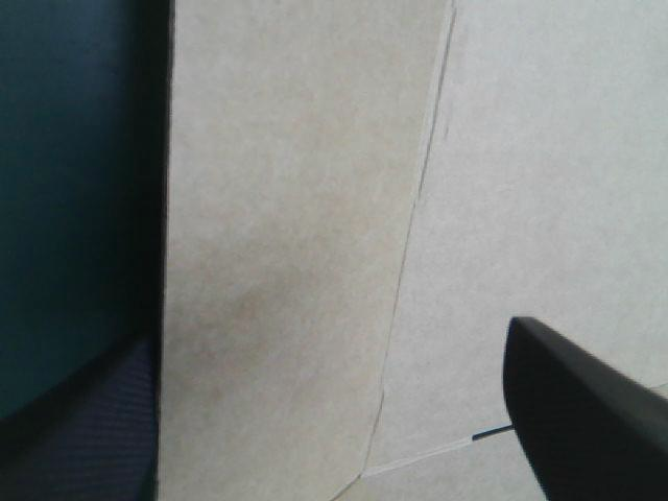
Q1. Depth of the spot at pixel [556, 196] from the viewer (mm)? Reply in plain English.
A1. The camera is separated from the spot at pixel [556, 196] by 216 millimeters.

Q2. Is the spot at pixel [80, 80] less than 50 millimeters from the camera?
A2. No.

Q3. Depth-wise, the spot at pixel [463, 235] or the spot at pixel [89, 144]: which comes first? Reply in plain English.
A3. The spot at pixel [463, 235] and the spot at pixel [89, 144] differ in depth, and the closer of them is the spot at pixel [89, 144].

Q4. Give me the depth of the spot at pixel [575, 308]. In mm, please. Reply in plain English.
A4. From the look of it, the spot at pixel [575, 308] is 248 millimeters from the camera.

